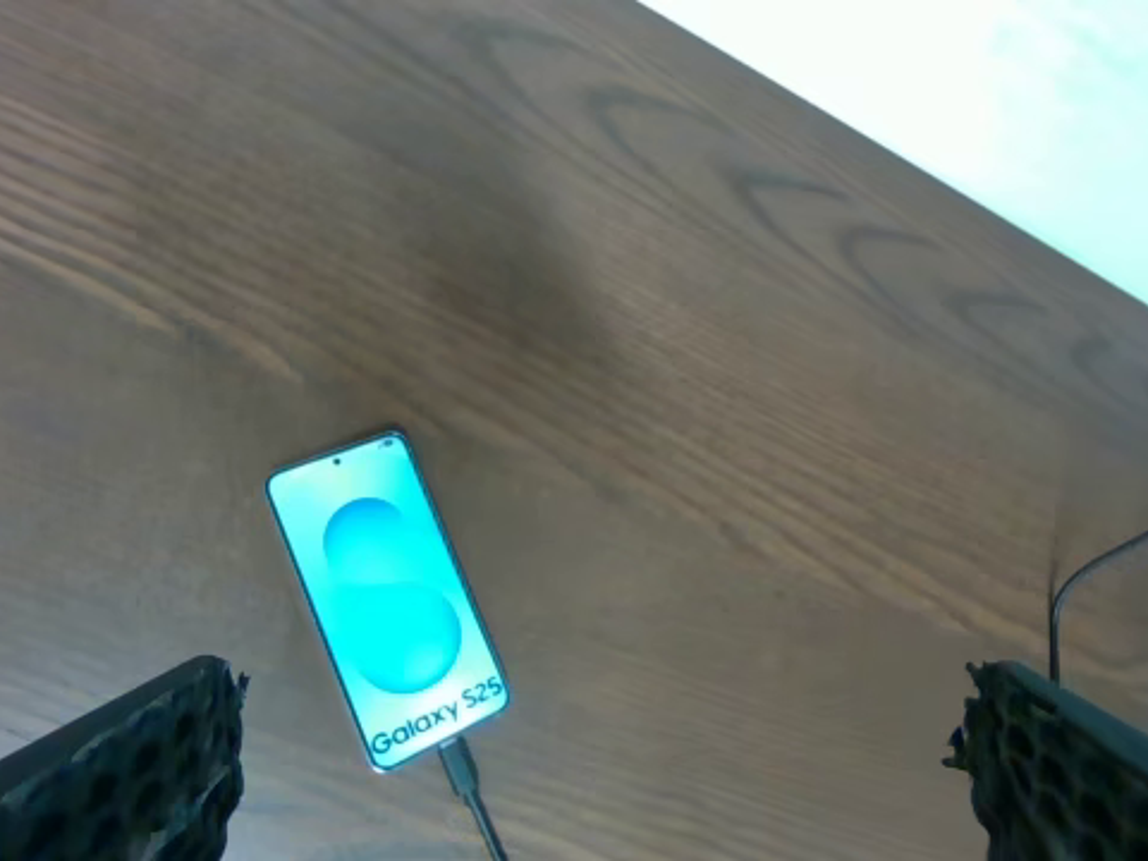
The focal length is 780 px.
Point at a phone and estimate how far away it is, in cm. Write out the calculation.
Location: (374, 560)
Endpoints: (335, 453), (446, 741)
Span in the image = √((446 − 335)² + (741 − 453)²) = 309 px
Actual span ≈ 14.4 cm
Distance from the camera = focal length × actual span ÷ span in the image = 780 × 14.4 ÷ 309 = 36.3 cm
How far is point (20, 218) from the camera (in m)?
0.351
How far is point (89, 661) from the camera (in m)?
0.319
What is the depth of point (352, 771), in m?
0.347
